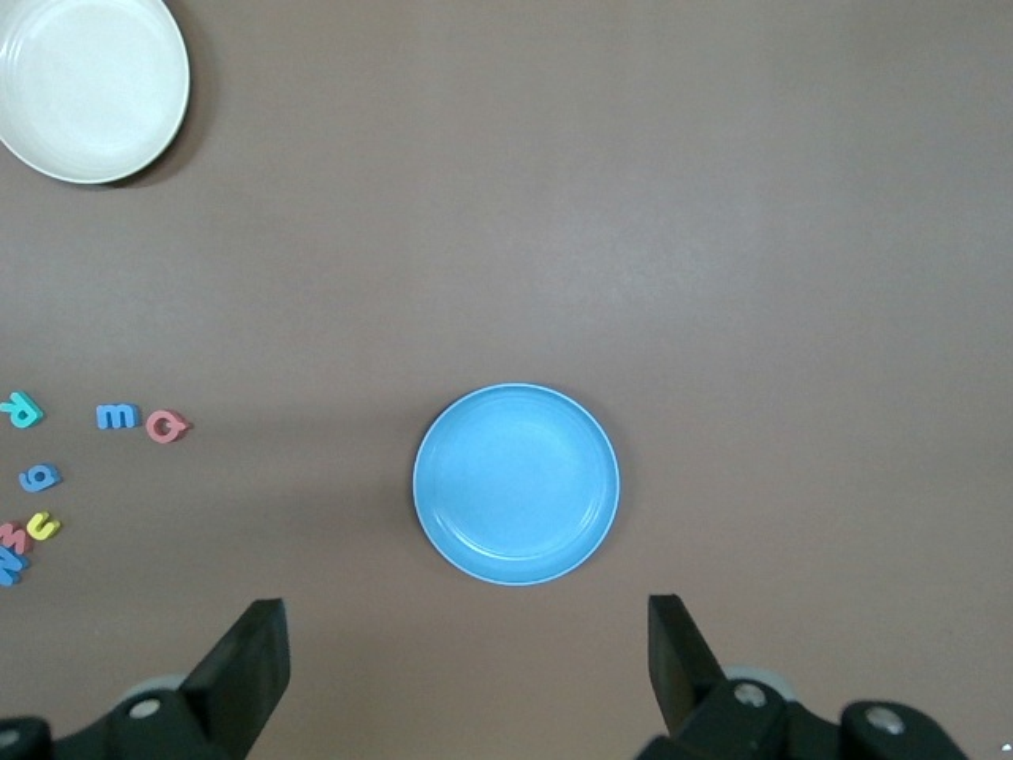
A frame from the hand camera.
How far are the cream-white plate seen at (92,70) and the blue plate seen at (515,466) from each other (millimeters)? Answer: 549 millimeters
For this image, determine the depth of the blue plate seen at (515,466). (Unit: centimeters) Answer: 60.0 centimeters
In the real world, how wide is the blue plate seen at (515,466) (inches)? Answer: 7.8 inches
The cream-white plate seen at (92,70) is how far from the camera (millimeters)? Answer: 573 millimeters
